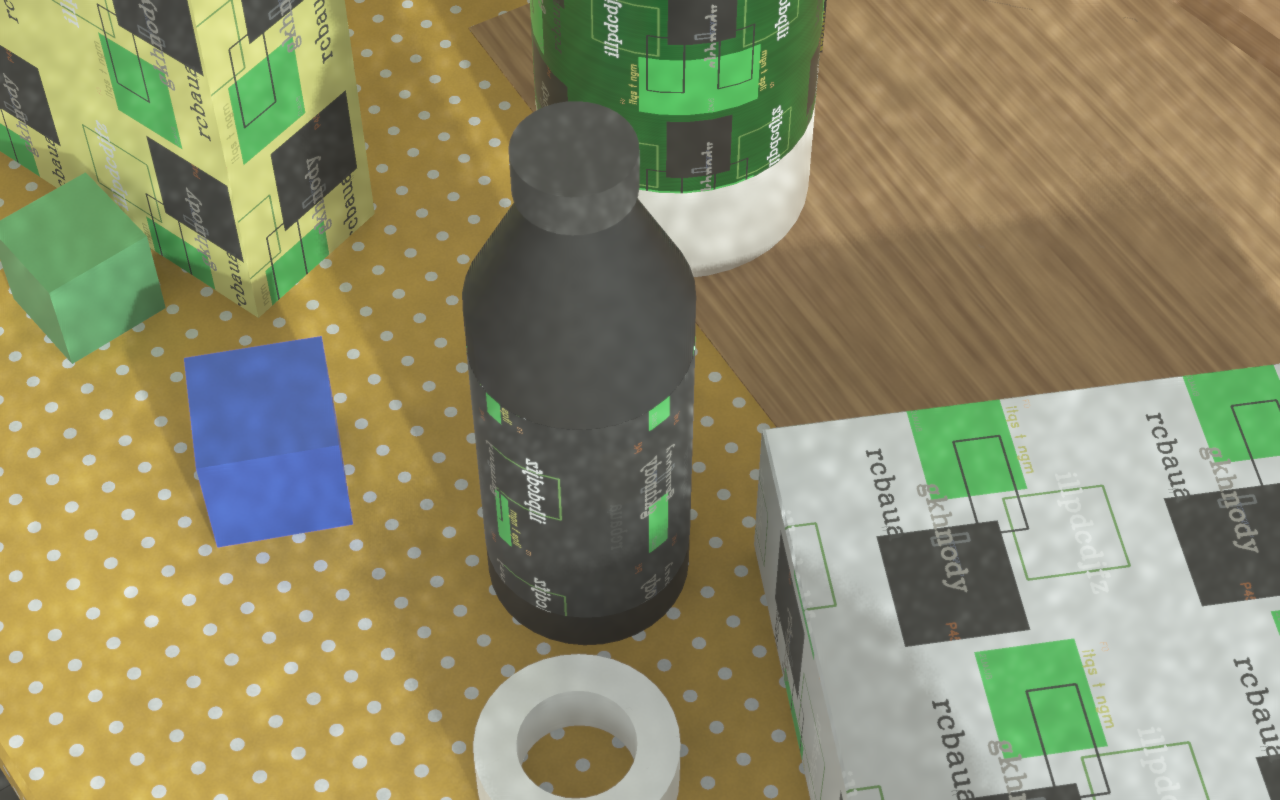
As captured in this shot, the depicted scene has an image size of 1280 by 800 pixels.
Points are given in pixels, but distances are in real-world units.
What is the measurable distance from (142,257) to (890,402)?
23.1 cm

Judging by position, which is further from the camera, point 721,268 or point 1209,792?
point 721,268

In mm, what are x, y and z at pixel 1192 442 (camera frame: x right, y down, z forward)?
(148, 11, 616)

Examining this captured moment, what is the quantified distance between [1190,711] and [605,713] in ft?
0.511

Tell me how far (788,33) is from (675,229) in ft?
0.256

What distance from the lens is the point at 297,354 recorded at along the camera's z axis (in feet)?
2.162

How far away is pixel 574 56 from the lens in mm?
665

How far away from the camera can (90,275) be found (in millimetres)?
687

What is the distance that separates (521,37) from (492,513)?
0.232 meters

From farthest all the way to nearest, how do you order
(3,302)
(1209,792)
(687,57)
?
(3,302) > (687,57) > (1209,792)

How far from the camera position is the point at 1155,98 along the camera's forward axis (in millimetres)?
773

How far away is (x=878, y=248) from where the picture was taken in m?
0.734

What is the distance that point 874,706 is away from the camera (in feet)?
1.863

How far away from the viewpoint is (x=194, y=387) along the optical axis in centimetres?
65.2

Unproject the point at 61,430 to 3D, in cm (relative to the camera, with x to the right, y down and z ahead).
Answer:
(-17.4, 0.9, 69.2)

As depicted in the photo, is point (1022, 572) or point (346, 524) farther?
point (346, 524)

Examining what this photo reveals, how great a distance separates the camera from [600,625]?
0.639 metres
